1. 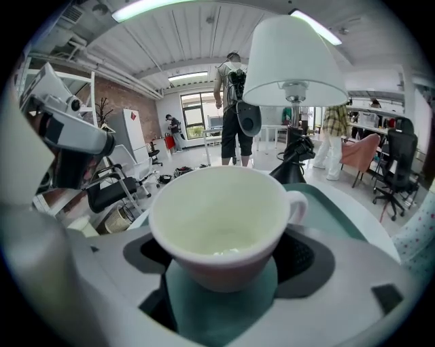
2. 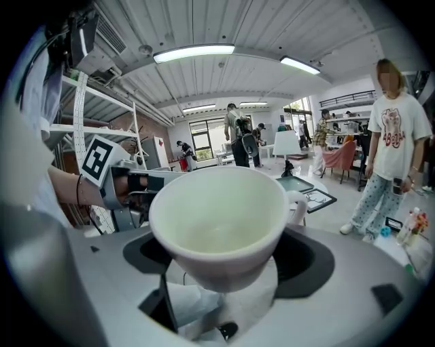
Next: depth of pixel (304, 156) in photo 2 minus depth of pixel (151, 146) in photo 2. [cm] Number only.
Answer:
150
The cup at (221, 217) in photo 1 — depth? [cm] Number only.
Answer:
10
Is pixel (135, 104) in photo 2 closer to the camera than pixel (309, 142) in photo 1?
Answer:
nope
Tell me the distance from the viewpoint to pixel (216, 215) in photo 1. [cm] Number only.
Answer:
10
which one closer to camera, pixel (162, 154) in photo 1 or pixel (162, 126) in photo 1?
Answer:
pixel (162, 154) in photo 1
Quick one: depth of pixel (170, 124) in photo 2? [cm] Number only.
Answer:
421
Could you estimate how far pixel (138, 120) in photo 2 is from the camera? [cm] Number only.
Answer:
223
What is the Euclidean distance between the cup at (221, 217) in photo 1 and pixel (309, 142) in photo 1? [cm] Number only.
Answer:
22
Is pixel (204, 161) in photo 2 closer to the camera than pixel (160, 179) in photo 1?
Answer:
nope
